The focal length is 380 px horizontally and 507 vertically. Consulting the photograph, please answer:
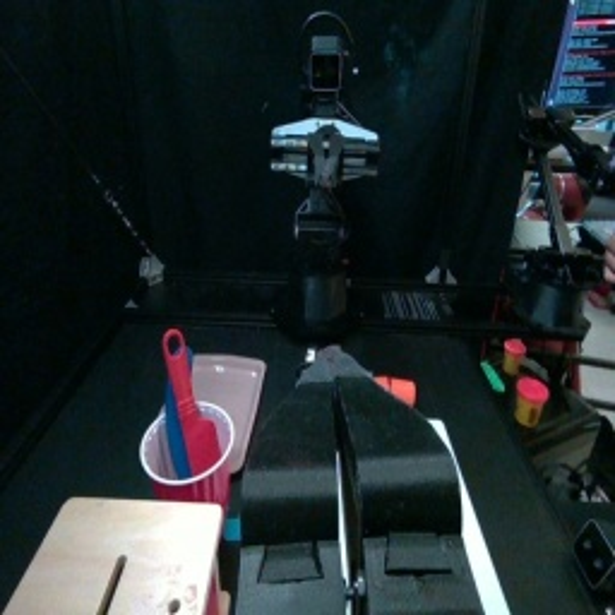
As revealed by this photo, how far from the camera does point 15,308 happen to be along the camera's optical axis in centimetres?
52.2

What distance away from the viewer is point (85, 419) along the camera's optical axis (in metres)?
0.537

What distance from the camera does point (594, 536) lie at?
0.386 metres

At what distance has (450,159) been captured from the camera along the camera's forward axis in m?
0.806

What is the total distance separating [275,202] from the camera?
34.18 inches

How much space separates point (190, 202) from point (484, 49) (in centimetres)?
67.2

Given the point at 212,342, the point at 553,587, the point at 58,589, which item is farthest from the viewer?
the point at 212,342

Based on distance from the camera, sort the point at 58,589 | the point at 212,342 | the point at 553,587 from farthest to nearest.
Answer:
the point at 212,342, the point at 553,587, the point at 58,589

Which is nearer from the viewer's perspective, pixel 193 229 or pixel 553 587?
pixel 553 587

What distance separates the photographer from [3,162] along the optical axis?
19.66 inches

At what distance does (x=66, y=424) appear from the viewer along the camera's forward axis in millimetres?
531

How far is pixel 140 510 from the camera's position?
309 millimetres

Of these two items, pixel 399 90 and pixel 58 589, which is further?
pixel 399 90

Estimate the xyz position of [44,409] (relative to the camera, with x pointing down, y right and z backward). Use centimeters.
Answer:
(10.9, -38.5, -54.3)

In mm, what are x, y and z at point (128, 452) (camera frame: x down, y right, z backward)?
(142, -239, -495)

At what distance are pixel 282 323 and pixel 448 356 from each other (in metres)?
0.299

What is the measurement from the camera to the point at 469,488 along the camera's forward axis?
7.0 centimetres

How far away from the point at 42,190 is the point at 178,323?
268 millimetres

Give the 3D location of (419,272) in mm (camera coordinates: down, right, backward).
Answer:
(-67, 261, -892)

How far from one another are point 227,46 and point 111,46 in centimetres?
22.2

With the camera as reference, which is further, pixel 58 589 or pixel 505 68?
pixel 505 68

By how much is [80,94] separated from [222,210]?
32.0 centimetres

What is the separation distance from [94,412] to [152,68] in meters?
0.547
